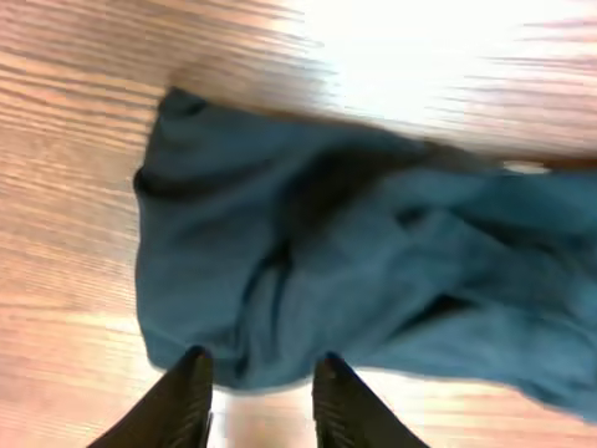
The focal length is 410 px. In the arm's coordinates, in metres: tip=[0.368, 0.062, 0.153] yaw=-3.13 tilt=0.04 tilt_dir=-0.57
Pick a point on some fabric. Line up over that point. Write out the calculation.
Fabric: at (352, 243)
Going straight down, the gripper lands at: (273, 173)
Error right in the picture: about 0.047 m
Error up in the picture: about -0.037 m
Picture right, in the arm's axes = (cos(yaw), sin(yaw)) = (cos(-3.13), sin(-3.13)) = (-1.000, -0.012)
Picture up, in the arm's axes = (-sin(yaw), cos(yaw)) = (0.012, -1.000)
Move = error right * picture right + error up * picture up = 0.047 * (-1.000, -0.012) + (-0.037) * (0.012, -1.000) = (-0.047, 0.036) m
Target = tip + move = (0.368, 0.062) + (-0.047, 0.036) = (0.321, 0.098) m
Length of the move = sqrt((-0.047)^2 + 0.036^2) = 0.059 m
Lined up before moving (within 0.02 m)? 0.059 >= 0.02, so no
